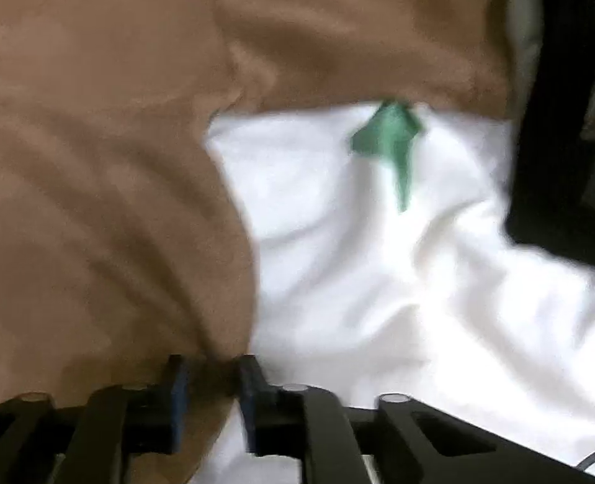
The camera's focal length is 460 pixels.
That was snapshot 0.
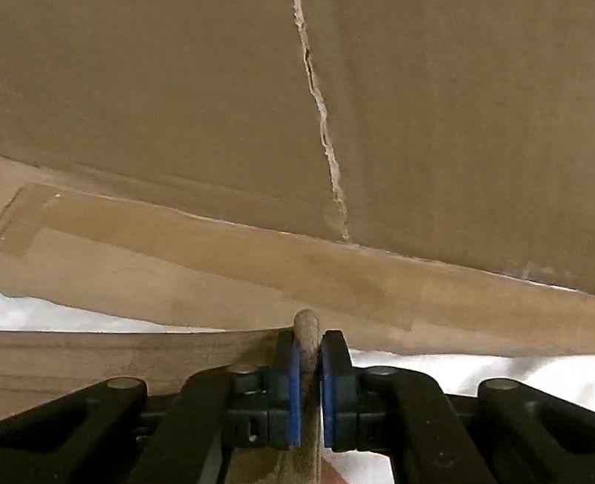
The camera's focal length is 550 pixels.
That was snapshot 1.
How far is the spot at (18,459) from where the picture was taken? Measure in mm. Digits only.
62
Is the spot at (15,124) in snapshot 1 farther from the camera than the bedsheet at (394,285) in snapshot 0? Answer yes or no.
yes
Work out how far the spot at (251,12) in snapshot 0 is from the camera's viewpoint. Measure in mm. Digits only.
206
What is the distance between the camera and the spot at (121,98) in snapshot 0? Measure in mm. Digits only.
204
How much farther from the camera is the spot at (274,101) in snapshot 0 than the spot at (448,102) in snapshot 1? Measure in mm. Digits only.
40
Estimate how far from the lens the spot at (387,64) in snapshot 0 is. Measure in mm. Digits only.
186
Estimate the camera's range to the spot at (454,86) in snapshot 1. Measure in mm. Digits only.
156
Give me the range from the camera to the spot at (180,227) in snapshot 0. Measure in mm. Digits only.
178
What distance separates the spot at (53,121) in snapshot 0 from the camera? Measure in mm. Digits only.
205
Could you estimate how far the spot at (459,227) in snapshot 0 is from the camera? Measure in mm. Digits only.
174
